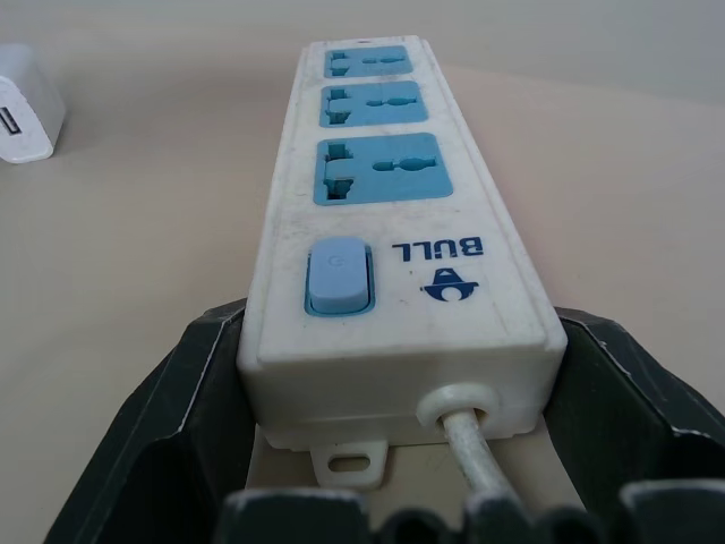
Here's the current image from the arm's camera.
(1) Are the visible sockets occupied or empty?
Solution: The visible sockets are empty.
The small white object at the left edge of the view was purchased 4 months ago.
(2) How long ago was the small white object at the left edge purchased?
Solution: 4 months ago
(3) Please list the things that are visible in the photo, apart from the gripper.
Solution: A white power strip with blue sockets, a blue switch and a white cable is visible, along with a small white USB charger on a pale surface.
(4) Say whether the blue switch @ (339, 274) is located less than 20 centimeters from the camera that shot this. Answer in JSON.
Solution: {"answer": true}
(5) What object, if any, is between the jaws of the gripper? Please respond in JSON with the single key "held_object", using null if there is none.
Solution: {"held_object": "white power strip"}
